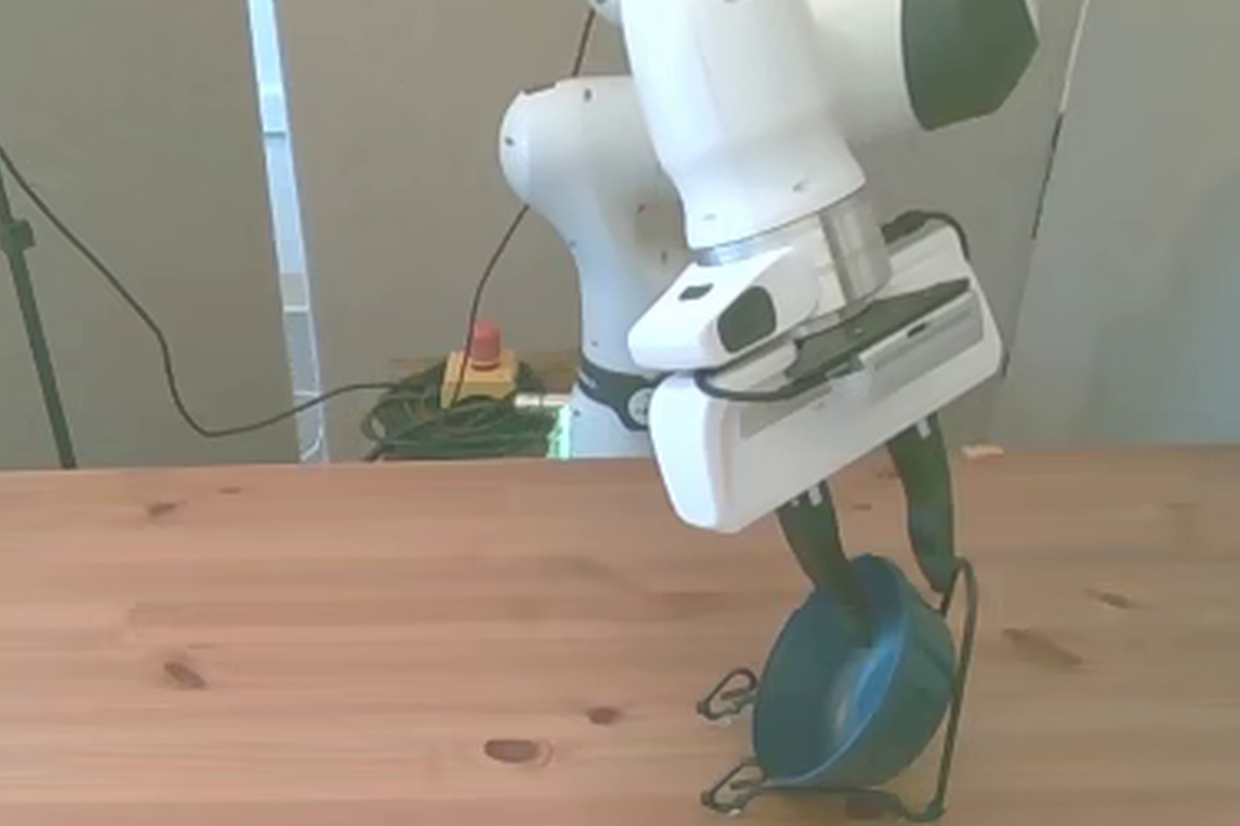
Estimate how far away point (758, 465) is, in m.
0.612
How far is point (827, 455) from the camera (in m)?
0.628
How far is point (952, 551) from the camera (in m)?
0.679
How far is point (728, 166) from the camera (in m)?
0.578
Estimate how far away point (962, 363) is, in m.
0.657
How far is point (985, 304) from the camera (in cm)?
65.9
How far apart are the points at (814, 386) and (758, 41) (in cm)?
16.1
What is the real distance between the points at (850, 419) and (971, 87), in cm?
16.3
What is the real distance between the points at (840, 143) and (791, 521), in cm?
17.9
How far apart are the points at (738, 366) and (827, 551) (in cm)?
11.4
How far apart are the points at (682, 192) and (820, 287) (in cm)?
7.9
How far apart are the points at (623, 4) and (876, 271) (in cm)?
16.8
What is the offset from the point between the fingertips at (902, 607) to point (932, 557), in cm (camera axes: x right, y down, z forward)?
1.8, -2.6, 0.6
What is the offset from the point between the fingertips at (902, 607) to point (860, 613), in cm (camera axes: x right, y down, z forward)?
-3.1, 0.2, -2.6
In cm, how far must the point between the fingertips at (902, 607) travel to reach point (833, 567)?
6.4
